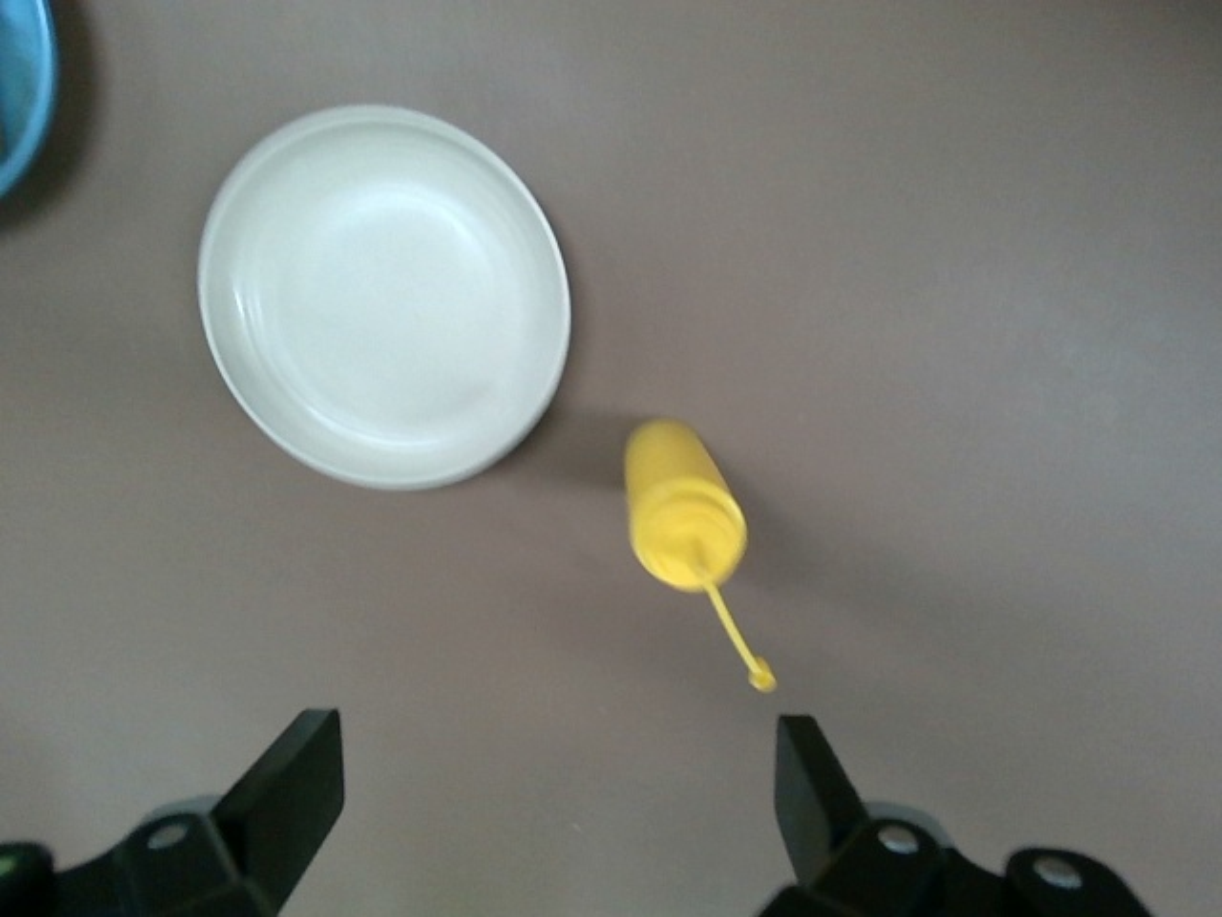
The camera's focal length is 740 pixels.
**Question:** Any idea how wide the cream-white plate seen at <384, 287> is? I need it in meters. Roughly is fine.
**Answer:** Roughly 0.20 m.

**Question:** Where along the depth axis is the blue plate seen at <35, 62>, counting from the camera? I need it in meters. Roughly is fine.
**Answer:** Roughly 0.37 m.

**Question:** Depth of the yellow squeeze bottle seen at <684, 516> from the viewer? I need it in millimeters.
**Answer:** Roughly 307 mm.

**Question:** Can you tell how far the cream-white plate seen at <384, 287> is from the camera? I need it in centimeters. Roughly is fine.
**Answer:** Roughly 42 cm.

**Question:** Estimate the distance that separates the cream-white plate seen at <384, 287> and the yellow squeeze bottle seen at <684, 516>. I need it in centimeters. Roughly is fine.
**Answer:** Roughly 23 cm.

